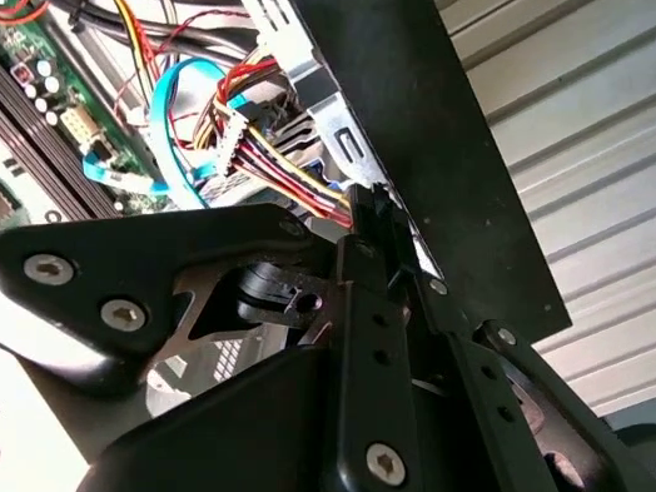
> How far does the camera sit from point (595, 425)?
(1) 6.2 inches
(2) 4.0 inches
2
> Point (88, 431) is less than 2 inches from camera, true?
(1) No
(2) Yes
1
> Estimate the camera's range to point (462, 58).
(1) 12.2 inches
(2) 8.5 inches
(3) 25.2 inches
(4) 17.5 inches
1
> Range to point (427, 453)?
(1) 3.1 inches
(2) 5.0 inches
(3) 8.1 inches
1
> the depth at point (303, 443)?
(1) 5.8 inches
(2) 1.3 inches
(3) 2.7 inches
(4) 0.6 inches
3
